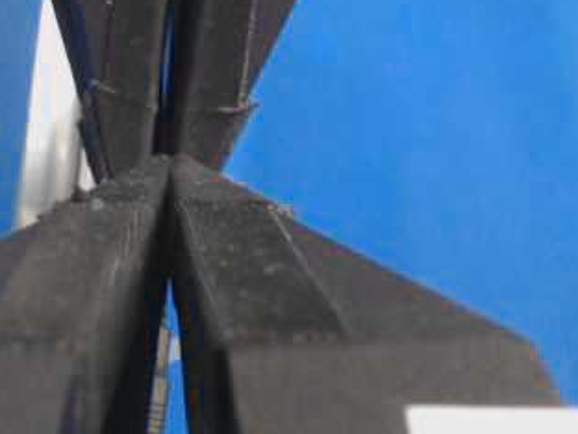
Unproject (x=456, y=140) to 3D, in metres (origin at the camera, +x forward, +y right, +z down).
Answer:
(0.319, 0.044, -0.020)

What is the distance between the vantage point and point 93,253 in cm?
10.1

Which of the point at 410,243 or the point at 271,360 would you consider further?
the point at 410,243

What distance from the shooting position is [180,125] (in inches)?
8.10

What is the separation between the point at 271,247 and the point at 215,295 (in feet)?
0.053

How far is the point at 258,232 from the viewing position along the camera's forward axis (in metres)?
0.112

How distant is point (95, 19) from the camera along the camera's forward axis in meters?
0.194

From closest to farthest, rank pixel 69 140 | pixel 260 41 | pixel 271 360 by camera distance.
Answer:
pixel 271 360
pixel 260 41
pixel 69 140

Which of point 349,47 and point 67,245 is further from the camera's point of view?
point 349,47

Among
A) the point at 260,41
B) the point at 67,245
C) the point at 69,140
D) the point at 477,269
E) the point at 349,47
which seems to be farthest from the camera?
the point at 349,47

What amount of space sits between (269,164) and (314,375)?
234mm

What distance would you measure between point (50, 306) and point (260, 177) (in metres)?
0.217

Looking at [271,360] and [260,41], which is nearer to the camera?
[271,360]

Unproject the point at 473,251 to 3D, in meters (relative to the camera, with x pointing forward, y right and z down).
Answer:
(0.299, 0.045, 0.008)

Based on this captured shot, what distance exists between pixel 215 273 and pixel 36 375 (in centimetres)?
2.8

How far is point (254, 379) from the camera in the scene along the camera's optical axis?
7.2 centimetres

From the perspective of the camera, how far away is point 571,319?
0.291 meters

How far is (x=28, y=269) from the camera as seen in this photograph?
3.71 inches

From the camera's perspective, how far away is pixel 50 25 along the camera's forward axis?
291 millimetres

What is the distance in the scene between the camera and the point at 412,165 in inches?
12.27

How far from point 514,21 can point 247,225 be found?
249 mm

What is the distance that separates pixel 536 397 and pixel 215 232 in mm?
46

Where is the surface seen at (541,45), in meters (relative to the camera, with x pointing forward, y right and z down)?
(0.344, 0.072, -0.049)
